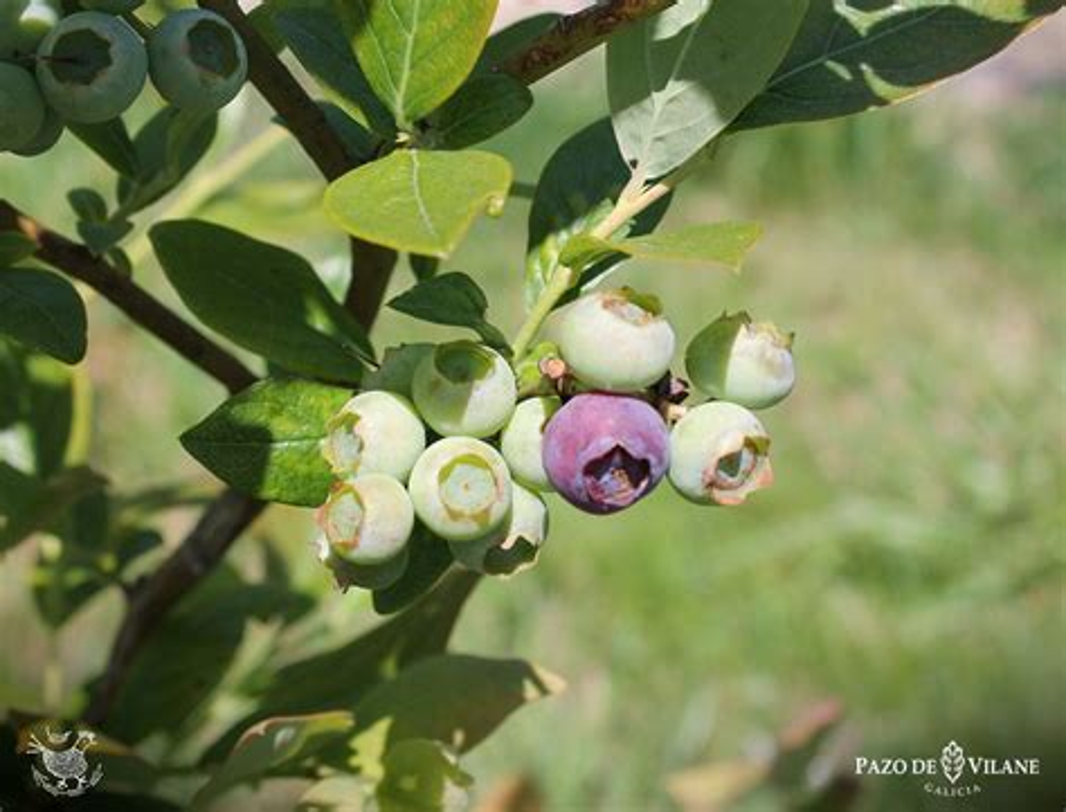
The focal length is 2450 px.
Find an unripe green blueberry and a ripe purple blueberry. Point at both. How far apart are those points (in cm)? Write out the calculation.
Unripe green blueberry: at (615, 340), depth ~ 26.3 cm
Ripe purple blueberry: at (606, 450), depth ~ 26.0 cm
Gap in the image plane ~ 1.2 cm
Depth gap = 26.3 - 26.0 = 0.3 cm
Total distance = sqrt(gap in the image plane**2 + depth gap**2) = sqrt(1.2**2 + 0.3**2) = 1.2 cm
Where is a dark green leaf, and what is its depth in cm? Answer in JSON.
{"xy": [262, 300], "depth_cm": 31.2}
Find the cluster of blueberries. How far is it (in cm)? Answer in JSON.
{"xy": [543, 437], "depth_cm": 27.1}
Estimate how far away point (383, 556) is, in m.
0.266
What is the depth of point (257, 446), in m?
0.286
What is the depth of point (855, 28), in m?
0.297
